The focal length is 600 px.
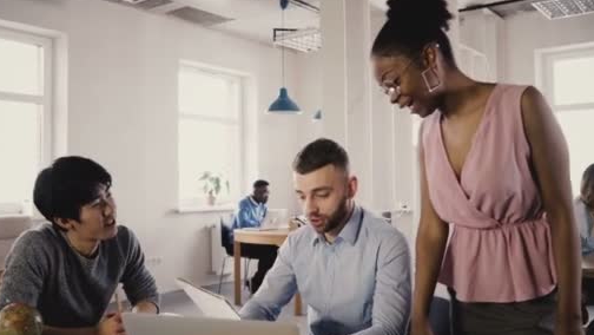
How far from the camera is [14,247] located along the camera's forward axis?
173 centimetres

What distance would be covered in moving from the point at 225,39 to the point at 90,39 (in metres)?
1.79

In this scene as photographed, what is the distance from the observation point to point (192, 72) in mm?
6601

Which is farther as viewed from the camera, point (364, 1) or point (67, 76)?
point (67, 76)

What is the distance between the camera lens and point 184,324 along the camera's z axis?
100 cm

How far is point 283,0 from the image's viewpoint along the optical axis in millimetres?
5666

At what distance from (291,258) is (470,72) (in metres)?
5.11

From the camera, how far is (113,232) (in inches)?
71.8

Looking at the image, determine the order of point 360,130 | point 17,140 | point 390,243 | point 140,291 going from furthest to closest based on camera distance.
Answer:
point 17,140
point 360,130
point 140,291
point 390,243

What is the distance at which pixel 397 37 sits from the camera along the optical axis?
52.1 inches

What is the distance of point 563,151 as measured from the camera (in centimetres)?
123

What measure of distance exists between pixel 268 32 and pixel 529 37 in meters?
2.88

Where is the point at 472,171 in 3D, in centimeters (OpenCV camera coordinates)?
(38, 1, 131)

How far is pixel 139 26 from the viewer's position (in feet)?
18.9

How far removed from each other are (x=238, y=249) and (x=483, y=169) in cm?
430

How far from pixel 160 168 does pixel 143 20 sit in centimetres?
145

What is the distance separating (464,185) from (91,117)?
4.60 meters

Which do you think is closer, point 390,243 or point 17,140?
point 390,243

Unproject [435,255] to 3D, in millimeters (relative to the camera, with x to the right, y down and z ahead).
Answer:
(329, 209, 1420)

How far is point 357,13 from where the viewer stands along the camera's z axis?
13.6 ft

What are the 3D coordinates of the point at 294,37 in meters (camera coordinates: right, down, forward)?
(-0.03, -1.24, 5.68)

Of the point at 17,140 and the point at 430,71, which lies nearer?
the point at 430,71

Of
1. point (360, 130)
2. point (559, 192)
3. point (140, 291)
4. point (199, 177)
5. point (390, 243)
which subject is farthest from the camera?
point (199, 177)
